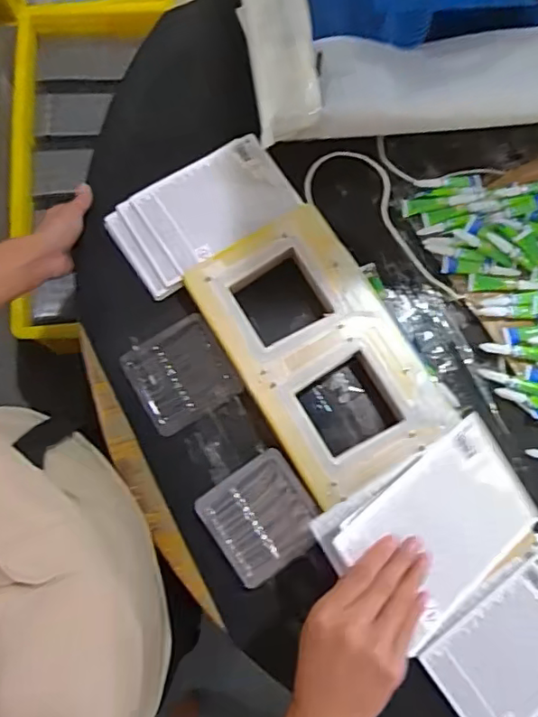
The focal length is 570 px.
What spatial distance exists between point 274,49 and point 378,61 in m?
0.113

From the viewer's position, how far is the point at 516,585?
58.5 cm

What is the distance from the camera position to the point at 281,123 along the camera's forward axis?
600mm

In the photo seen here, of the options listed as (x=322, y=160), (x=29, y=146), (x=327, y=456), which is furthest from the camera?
(x=29, y=146)

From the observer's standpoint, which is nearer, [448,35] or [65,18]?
[448,35]

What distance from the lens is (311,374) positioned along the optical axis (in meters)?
0.595

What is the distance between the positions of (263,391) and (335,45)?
0.362 metres

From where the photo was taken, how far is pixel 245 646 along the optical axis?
0.589m

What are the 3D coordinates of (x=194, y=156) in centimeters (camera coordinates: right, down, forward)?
(-8.7, -23.7, 66.5)

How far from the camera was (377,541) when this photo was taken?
0.444m

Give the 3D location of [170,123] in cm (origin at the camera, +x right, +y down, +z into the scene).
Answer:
(-12.0, -28.7, 69.0)

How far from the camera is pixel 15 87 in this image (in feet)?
3.129

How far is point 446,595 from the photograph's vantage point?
463 millimetres

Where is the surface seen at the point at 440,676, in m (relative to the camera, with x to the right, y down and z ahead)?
(0.169, 0.313, 0.557)

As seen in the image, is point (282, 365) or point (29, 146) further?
point (29, 146)

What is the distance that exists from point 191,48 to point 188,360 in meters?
0.398

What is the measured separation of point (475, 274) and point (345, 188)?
0.181 metres

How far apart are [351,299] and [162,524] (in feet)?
1.041

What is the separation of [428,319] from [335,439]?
17.7cm

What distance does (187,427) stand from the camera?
24.17 inches

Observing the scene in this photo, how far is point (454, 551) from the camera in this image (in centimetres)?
47.3

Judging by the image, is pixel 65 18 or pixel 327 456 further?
pixel 65 18

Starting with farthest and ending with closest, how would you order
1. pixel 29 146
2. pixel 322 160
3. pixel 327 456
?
pixel 29 146
pixel 322 160
pixel 327 456
